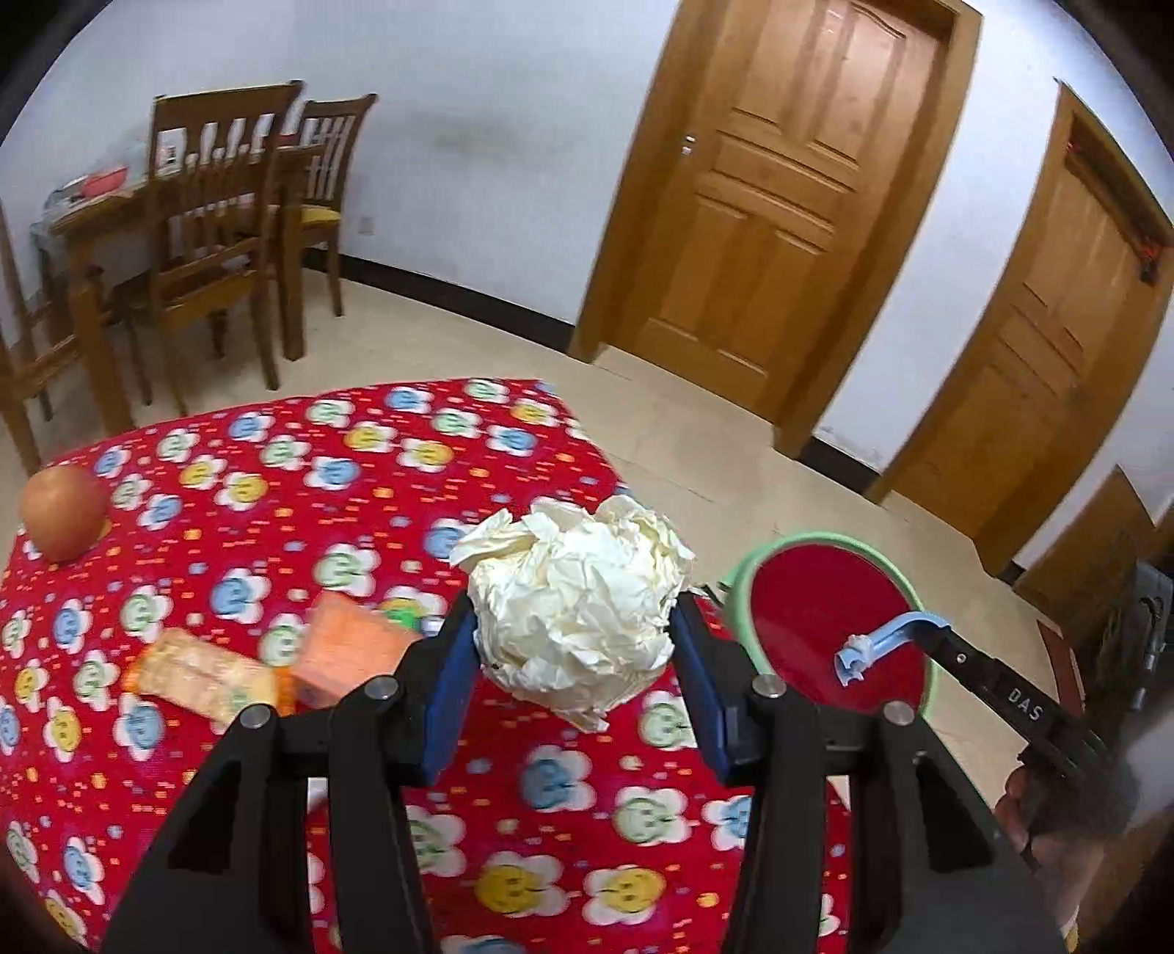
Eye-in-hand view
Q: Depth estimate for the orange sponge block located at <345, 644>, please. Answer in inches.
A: It's about 6.4 inches away.
